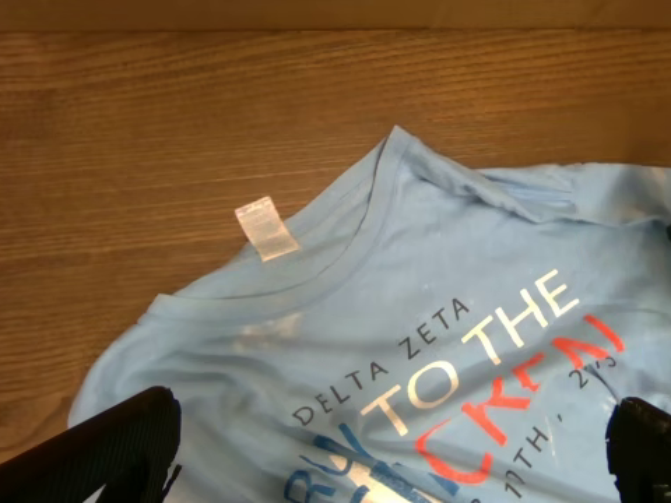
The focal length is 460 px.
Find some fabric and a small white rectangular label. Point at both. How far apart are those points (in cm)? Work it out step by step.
Fabric: pixel (400, 365), depth ≈ 31.9 cm
Small white rectangular label: pixel (260, 221), depth ≈ 32.4 cm
Gap in the image plane ≈ 14.2 cm
Depth gap = 32.4 - 31.9 = 0.5 cm
Distance = sqrt(gap in the image plane^2 + depth gap^2) = sqrt(14.2^2 + 0.5^2) = 14.2 cm
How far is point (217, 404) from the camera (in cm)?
29.4
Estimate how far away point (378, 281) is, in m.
0.327
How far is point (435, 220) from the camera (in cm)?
34.4
